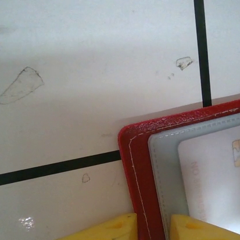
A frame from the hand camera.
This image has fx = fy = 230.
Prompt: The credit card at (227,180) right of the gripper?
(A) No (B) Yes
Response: (B)

